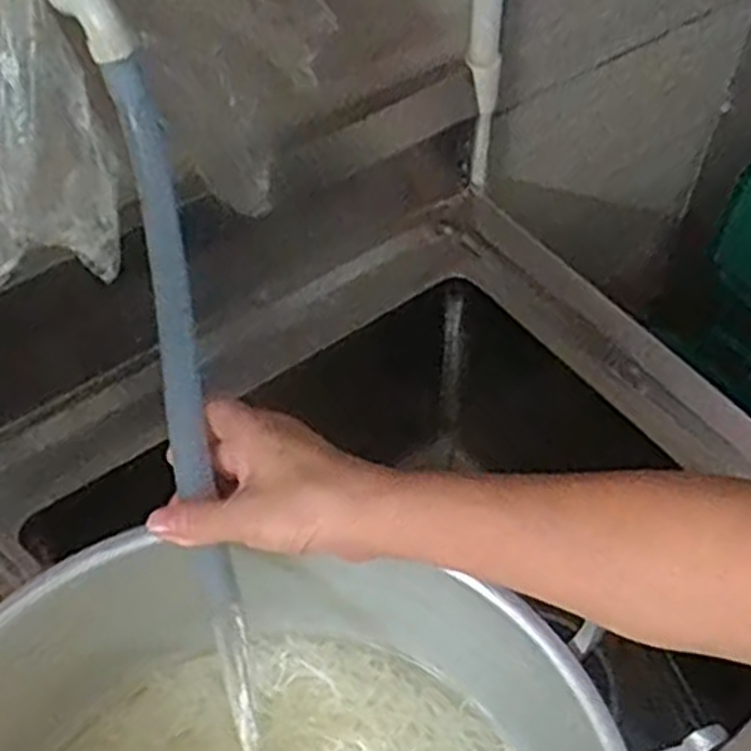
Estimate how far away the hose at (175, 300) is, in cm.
46.1
